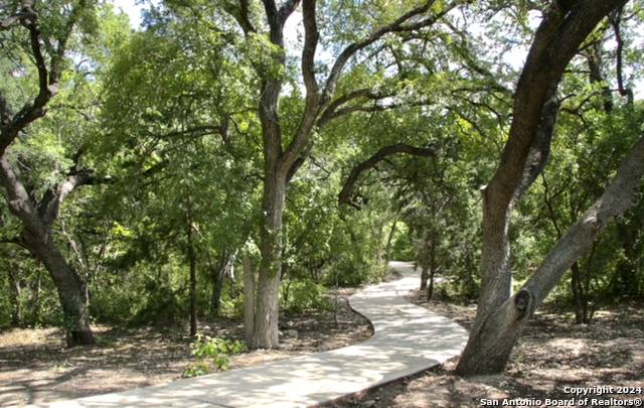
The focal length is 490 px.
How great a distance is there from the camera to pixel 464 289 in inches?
680

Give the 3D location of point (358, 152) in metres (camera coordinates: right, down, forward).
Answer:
(1.25, -1.75, 16.69)

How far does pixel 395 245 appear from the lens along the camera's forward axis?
4731 centimetres

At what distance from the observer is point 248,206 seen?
8922 millimetres

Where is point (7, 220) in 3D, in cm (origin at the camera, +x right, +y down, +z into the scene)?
(-1030, 53, 1602)

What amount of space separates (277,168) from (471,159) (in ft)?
20.5

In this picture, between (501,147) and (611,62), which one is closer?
(501,147)

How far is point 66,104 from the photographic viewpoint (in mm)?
12500

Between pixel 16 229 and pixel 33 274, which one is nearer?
pixel 16 229

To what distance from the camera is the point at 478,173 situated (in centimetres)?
1555

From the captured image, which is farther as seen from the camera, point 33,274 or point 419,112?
point 33,274

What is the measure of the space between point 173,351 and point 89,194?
763 centimetres

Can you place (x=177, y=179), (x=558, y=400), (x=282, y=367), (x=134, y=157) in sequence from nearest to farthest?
(x=558, y=400) < (x=282, y=367) < (x=177, y=179) < (x=134, y=157)

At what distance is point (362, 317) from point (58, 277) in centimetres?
803

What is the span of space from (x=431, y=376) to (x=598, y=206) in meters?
3.11

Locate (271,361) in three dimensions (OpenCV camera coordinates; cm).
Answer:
(-84, 260, 811)

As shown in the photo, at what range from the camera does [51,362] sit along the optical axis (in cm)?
941

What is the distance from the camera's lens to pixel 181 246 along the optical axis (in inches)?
497

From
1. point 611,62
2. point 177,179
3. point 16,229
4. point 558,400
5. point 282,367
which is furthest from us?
point 611,62

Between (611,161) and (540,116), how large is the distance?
4.51 metres

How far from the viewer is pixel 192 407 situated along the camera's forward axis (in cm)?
509

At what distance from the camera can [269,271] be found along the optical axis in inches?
383

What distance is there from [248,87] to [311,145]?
77.4 inches
